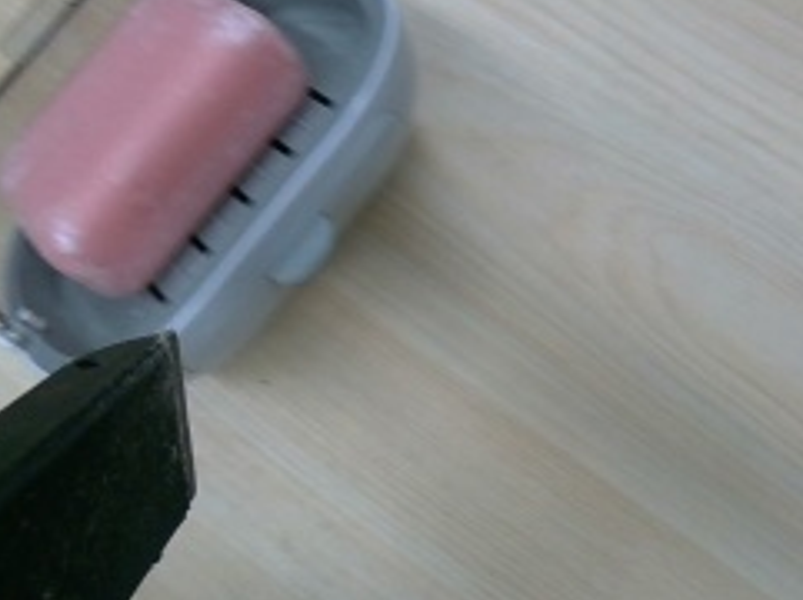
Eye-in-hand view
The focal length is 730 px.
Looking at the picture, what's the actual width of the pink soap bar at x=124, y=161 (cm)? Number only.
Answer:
4.7
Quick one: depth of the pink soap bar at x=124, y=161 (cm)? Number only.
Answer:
17.6
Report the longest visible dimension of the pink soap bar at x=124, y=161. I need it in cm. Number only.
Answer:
8.1
